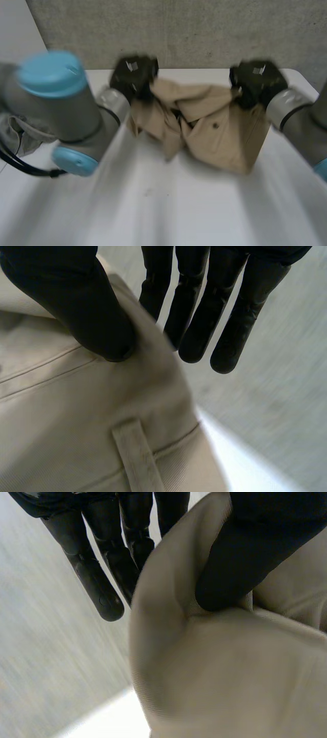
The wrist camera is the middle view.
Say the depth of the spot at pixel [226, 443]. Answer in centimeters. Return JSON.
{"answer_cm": 57.2}
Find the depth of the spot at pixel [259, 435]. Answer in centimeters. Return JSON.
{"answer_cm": 59.9}
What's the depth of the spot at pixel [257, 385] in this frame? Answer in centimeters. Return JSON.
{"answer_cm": 58.9}
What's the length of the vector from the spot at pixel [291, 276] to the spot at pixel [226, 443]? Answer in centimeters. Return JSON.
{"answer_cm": 48.9}
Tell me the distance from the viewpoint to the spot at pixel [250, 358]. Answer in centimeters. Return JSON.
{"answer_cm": 59.0}
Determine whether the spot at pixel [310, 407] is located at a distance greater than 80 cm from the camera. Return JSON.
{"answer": false}
